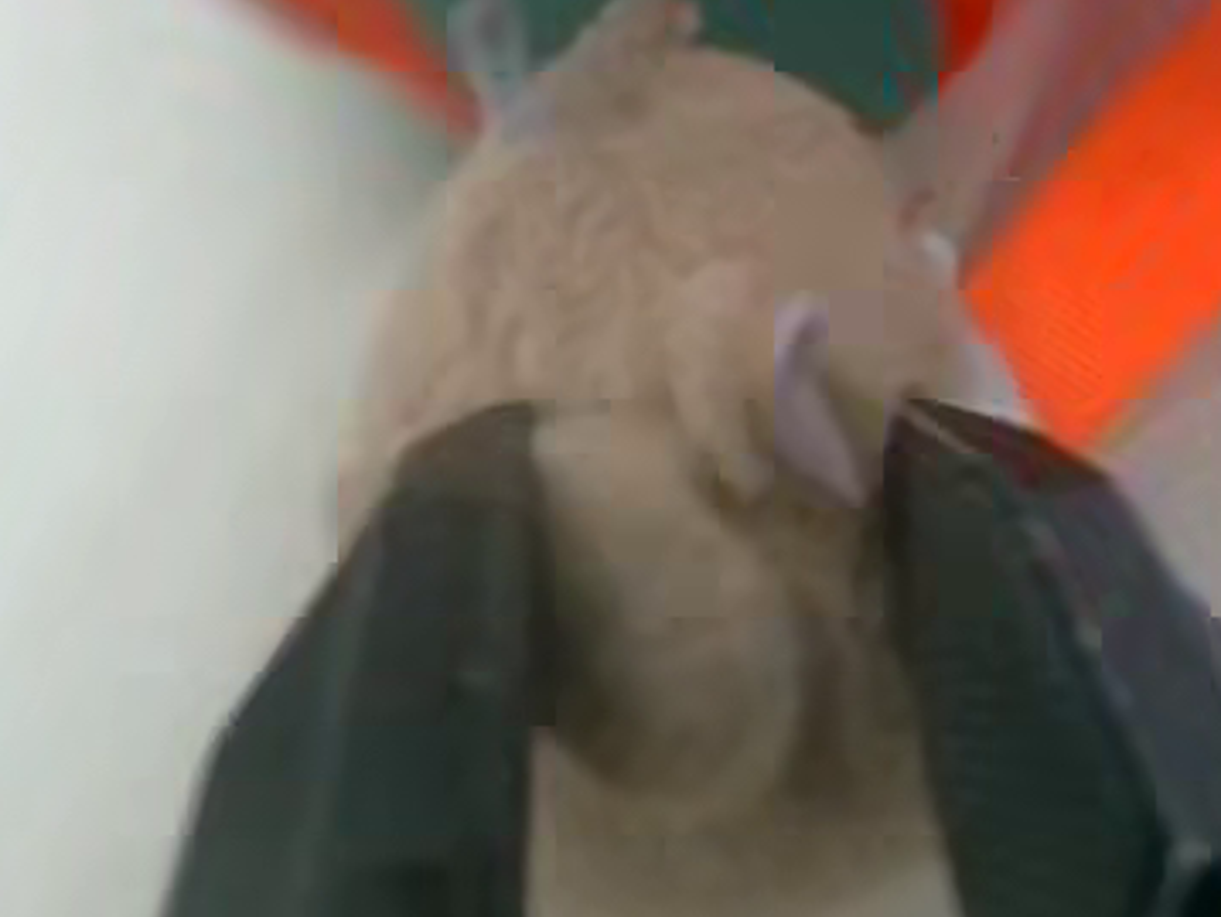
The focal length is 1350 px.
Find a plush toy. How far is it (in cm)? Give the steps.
Pixel: (673, 260)
Edges: (519, 109), (866, 884)
Span in pixels = sqrt((866 - 519)**2 + (884 - 109)**2) = 849 px
True span ~ 6.4 cm
Distance = focal length * true span / span in pixels = 1350 * 6.4 / 849 = 10.2 cm
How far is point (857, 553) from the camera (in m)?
0.089
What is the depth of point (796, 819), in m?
0.089
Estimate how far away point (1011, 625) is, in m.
0.070
